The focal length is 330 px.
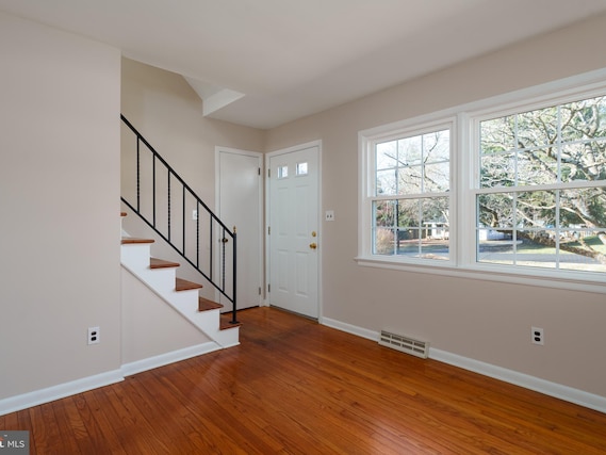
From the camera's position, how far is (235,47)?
253 centimetres

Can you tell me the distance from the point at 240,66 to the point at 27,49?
4.82ft

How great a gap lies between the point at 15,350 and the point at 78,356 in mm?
369

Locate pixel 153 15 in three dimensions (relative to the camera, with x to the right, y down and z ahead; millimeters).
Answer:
(-967, -1373, 2124)

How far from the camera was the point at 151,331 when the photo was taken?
2745mm

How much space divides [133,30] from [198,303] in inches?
87.8

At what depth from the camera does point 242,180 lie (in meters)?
4.48

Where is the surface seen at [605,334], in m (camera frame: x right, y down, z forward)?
(1.94, 0.68, 2.17)

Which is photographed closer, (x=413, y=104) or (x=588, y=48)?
(x=588, y=48)

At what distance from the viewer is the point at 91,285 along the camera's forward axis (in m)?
2.40

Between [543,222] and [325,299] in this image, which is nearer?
[543,222]

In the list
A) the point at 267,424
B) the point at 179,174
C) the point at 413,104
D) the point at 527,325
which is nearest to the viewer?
the point at 267,424

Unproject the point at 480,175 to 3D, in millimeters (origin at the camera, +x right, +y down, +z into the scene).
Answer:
(1475, -434, 2785)

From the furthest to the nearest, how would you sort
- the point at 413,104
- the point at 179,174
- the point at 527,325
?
1. the point at 179,174
2. the point at 413,104
3. the point at 527,325

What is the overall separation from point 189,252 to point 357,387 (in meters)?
2.49

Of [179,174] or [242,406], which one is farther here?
[179,174]

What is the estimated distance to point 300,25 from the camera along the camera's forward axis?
225cm

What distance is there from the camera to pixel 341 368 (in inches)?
109

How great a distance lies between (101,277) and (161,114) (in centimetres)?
207

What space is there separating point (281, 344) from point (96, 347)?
160 cm

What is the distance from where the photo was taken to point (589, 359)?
2215mm

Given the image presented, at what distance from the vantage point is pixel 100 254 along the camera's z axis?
8.01 feet

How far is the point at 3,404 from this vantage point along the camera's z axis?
2068 mm
